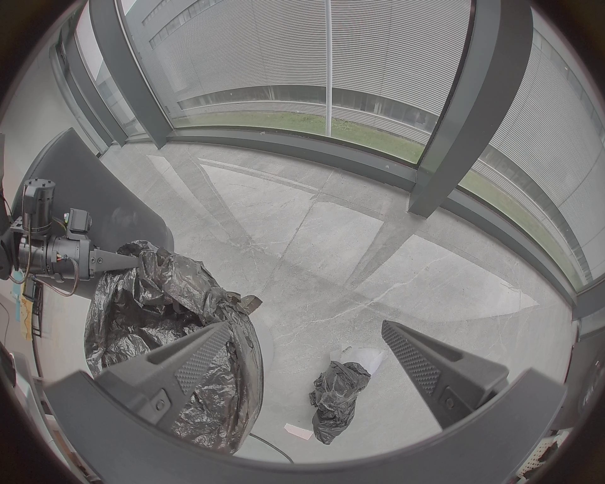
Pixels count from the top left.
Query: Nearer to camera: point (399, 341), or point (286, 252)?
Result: Point (399, 341).
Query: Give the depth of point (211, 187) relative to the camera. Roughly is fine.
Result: Approx. 529 mm.
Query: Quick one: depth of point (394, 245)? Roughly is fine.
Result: Approx. 389 mm.
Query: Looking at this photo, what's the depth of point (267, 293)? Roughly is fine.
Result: Approx. 362 mm.
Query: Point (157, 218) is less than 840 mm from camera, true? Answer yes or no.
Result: Yes.
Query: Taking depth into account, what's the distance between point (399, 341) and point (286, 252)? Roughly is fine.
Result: Approx. 346 mm.
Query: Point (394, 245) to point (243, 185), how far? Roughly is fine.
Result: Approx. 500 mm.
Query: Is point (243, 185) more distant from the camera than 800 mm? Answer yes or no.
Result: No.
